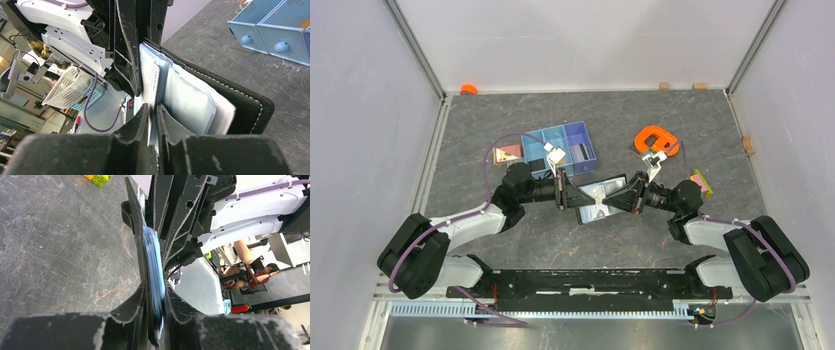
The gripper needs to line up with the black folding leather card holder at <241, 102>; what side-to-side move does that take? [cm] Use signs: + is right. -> +4.4
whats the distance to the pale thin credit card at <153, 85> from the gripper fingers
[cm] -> 2.3
